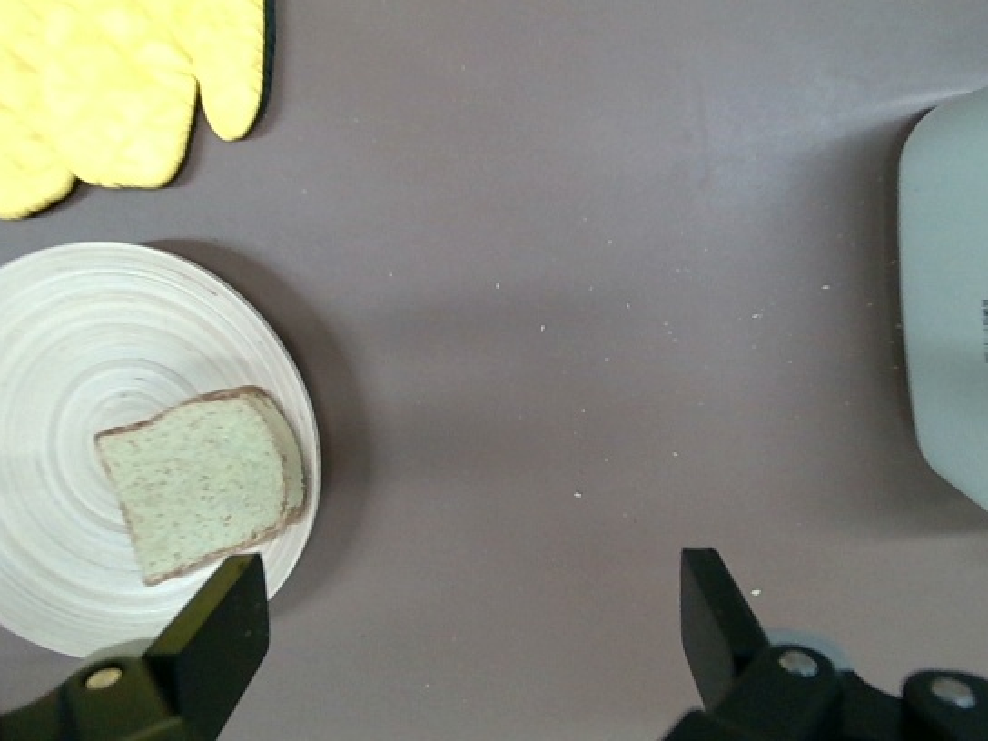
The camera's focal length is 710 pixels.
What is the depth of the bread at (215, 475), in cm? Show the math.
Real size ≈ 13.0 cm
Edge pixels: (121, 510), (297, 445)
Size in pixels = √((297 − 121)² + (510 − 445)²) = 188 px
Distance = focal length × real size / size in pixels = 710 × 13.0 / 188 = 49.1 cm
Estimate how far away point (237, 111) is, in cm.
47.9
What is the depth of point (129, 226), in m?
0.514
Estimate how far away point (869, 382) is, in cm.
46.4
